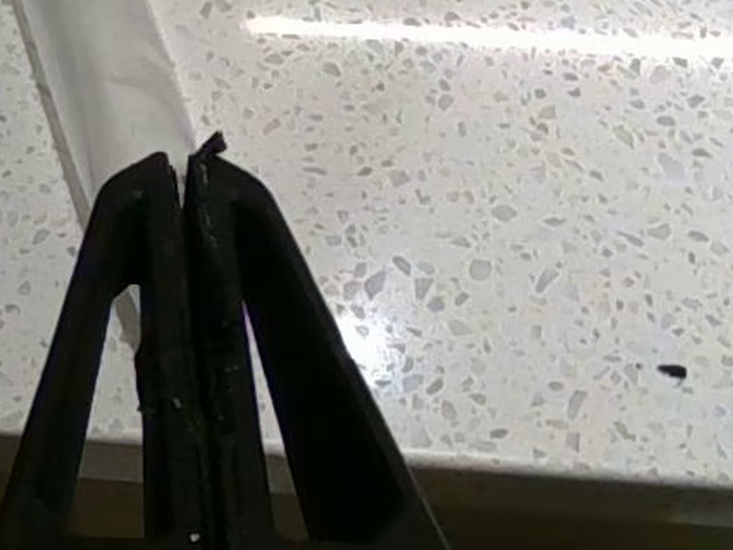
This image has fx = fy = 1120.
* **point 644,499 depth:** 28.6 cm.
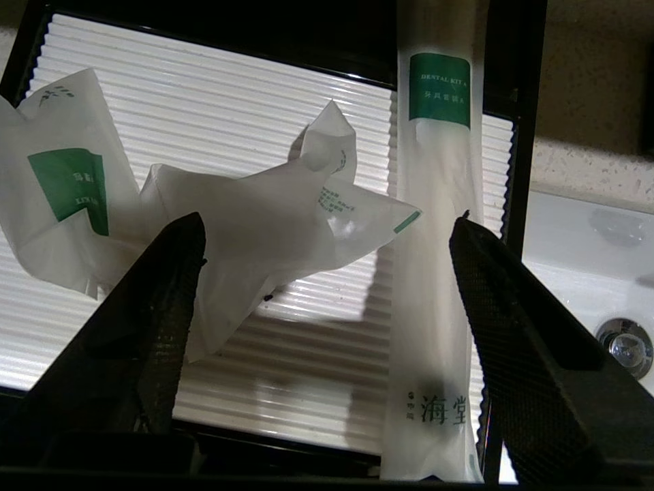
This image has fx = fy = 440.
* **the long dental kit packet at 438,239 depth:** 17.4 cm.
